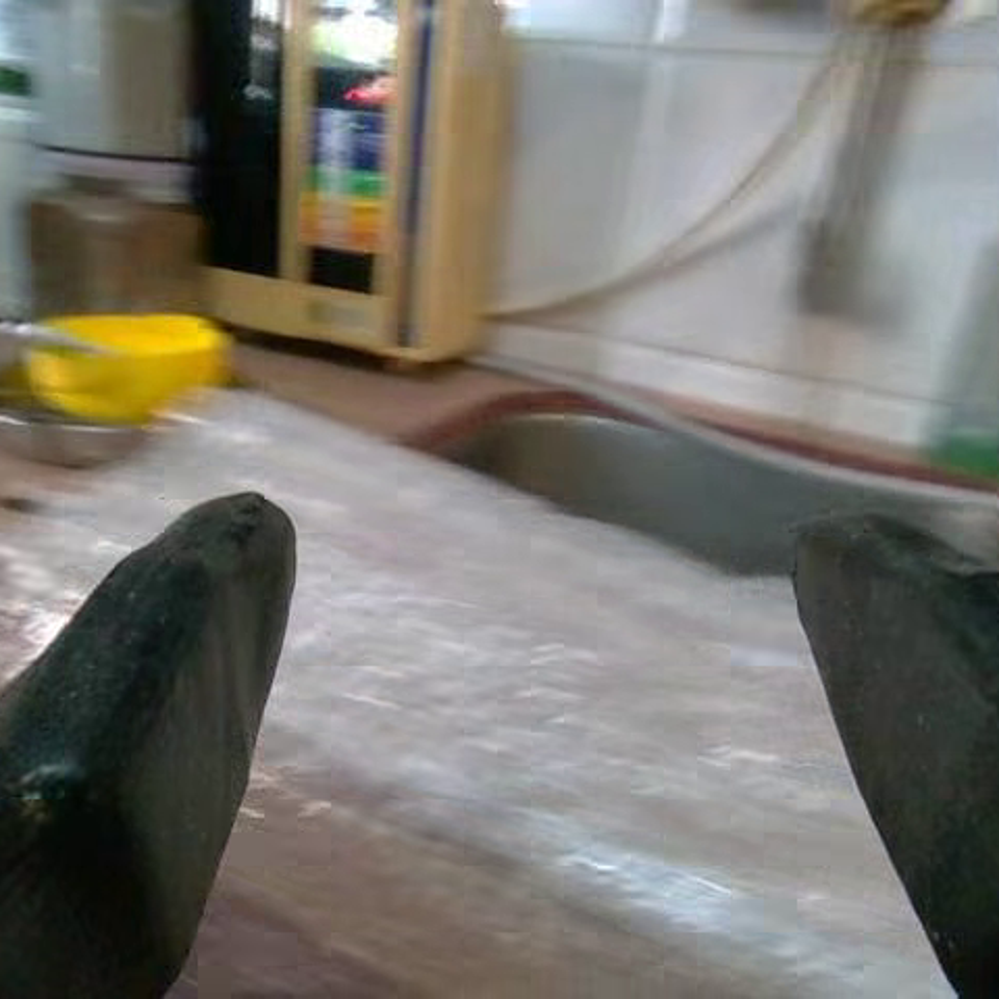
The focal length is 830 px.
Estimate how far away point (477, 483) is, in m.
0.375
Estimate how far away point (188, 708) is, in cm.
6.7
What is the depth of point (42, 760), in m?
0.055
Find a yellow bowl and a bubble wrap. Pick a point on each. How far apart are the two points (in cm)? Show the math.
Yellow bowl: pixel (161, 359), depth: about 47.3 cm
Bubble wrap: pixel (581, 706), depth: about 25.2 cm
Difference in the image plane: about 25.0 cm
Depth difference = 47.3 - 25.2 = 22.1 cm
Total distance = sqrt(difference in the image plane^2 + depth difference^2) = sqrt(25.0^2 + 22.1^2) = 33.4 cm
